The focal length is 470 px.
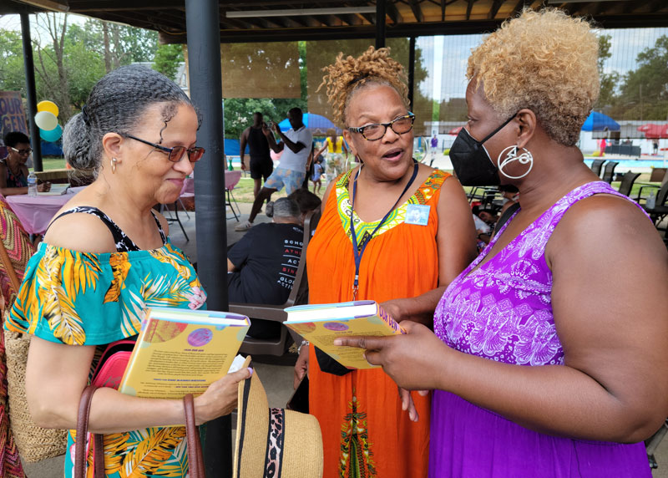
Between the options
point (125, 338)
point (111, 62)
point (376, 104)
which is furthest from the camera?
point (111, 62)

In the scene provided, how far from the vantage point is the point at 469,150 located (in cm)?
133

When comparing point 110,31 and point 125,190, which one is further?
point 110,31

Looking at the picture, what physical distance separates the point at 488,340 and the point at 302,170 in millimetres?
7880

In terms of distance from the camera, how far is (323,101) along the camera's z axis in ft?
33.1

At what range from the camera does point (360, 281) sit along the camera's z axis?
6.15 ft

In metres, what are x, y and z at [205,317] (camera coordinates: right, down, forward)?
(-0.25, 0.16, 0.93)

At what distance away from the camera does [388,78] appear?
6.84 ft

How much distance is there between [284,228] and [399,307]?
196 centimetres

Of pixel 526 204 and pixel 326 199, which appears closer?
pixel 526 204

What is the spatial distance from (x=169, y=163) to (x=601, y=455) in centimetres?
126

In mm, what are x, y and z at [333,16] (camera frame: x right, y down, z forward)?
(-8, -4278, 8977)

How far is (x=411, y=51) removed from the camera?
30.1 feet

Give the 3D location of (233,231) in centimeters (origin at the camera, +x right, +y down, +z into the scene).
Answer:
(-188, -15, 870)

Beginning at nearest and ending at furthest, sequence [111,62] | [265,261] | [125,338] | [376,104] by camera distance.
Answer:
[125,338], [376,104], [265,261], [111,62]

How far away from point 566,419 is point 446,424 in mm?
496

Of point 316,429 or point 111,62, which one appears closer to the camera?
point 316,429

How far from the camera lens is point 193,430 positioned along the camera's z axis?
3.42 feet

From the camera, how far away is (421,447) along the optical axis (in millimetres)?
1854

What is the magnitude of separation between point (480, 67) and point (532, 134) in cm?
23

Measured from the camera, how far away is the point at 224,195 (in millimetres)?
1630

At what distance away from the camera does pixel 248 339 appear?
11.3 feet

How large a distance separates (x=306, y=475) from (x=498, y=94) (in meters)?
1.06
